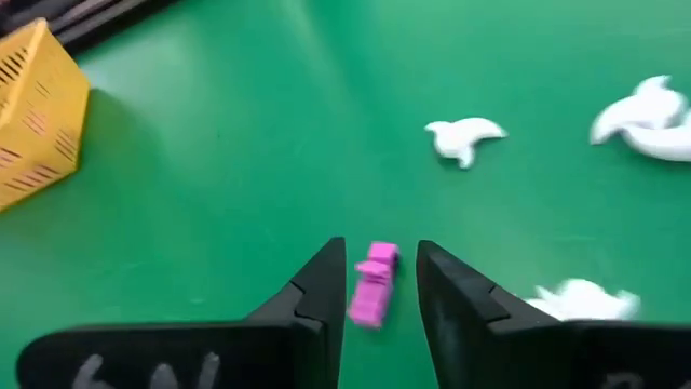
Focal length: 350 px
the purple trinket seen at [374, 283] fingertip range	3.3 cm
